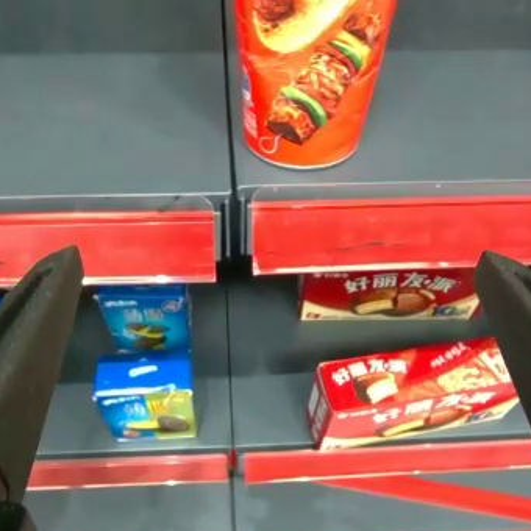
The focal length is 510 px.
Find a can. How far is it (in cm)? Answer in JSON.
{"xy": [313, 41], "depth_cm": 22.0}
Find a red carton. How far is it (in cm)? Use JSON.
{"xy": [384, 395], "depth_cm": 51.4}
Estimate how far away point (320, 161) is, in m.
0.265
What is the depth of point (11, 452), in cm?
8.5
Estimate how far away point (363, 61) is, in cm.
23.0
